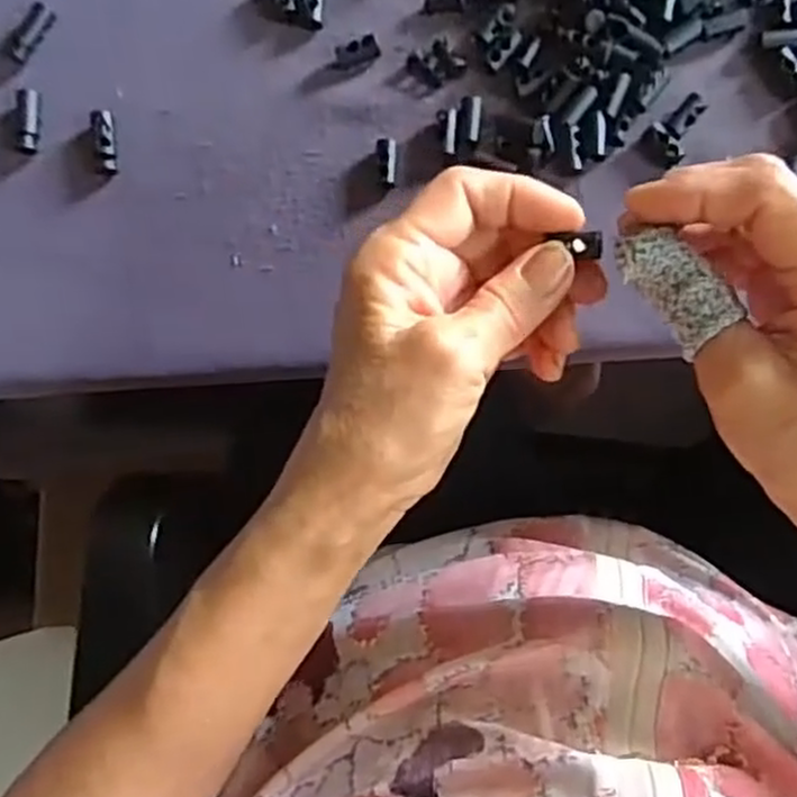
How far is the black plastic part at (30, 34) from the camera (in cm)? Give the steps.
Opposite edges: (48, 6), (8, 61)
Physical size: about 2.7 cm
Apparent size = sqrt((48 - 8)^2 + (61 - 6)^2) = 68 px
Focal length: about 840 px
Depth = focal length * physical size / apparent size = 840 * 2.7 / 68 = 33.4 cm
